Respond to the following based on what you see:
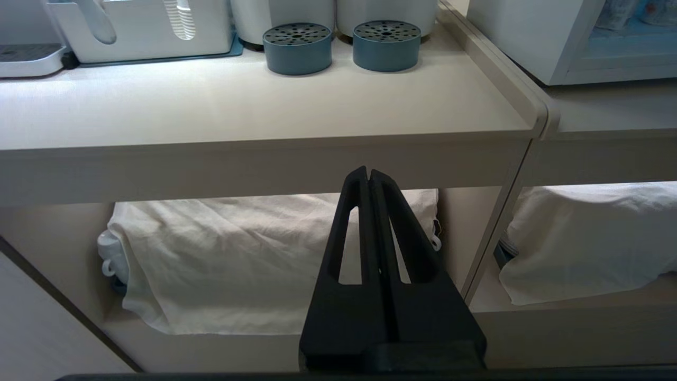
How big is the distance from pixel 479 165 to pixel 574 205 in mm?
376

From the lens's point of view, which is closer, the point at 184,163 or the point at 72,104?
the point at 184,163

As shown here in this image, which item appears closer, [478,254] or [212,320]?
[478,254]

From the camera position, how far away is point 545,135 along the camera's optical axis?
451mm

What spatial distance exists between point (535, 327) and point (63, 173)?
1.017 meters

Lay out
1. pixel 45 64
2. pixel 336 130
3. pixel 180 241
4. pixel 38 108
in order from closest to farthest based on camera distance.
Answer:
pixel 336 130 < pixel 38 108 < pixel 45 64 < pixel 180 241

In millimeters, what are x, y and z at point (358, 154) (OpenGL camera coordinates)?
(26, 54, -466)

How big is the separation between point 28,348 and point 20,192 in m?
0.529

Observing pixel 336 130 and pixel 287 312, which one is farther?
pixel 287 312

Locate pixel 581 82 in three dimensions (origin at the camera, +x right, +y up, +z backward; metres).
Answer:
(0.362, 0.167, -0.516)

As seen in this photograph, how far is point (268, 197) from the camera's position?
801 millimetres

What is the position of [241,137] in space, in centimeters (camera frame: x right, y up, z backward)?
(-12.6, 7.5, -45.1)

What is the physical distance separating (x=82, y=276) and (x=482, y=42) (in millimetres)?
923

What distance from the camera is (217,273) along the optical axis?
2.598 feet

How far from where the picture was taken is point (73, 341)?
77.8 cm

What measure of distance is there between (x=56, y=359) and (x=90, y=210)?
0.391 meters

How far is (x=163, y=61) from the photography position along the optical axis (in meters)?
0.653

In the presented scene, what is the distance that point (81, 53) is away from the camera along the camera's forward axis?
632 millimetres

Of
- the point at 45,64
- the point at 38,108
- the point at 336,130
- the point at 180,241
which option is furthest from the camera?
the point at 180,241

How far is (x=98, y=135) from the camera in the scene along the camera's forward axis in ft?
1.524

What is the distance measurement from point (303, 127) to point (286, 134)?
1.01 inches

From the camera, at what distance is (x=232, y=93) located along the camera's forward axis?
1.798 feet

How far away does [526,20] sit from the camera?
54.4cm
